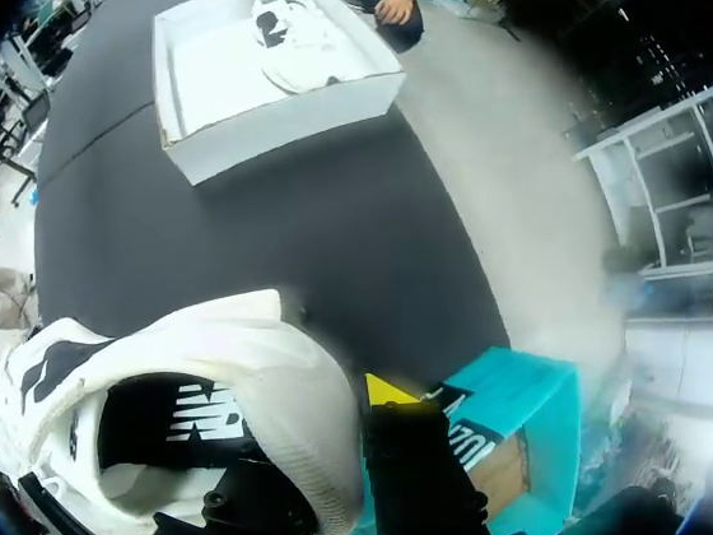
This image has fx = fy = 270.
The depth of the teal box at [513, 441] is 338 mm.
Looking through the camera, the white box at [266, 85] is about 326 mm away.
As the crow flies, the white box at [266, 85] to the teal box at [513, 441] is 711 mm.
